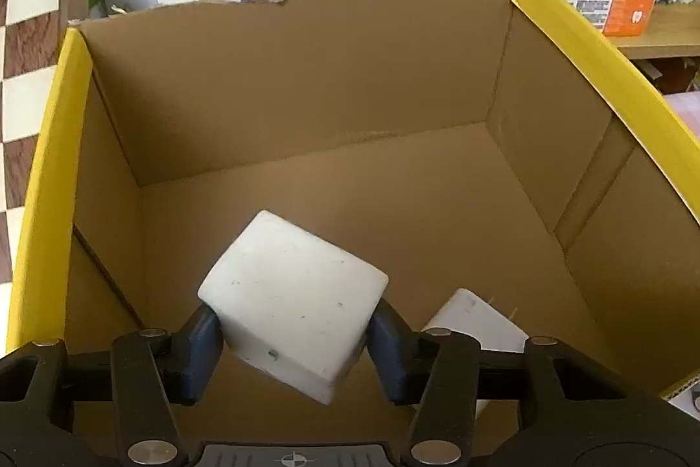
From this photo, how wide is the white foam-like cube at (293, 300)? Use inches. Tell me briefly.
Just about 1.9 inches.
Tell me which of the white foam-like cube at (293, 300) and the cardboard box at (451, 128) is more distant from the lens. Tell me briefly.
I think the cardboard box.
